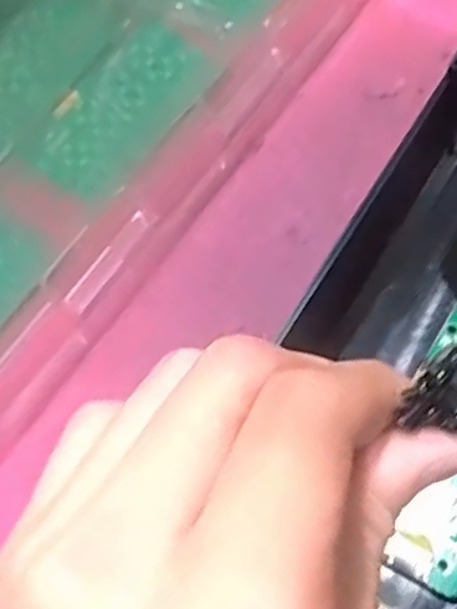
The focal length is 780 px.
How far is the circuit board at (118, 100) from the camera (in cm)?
35.2
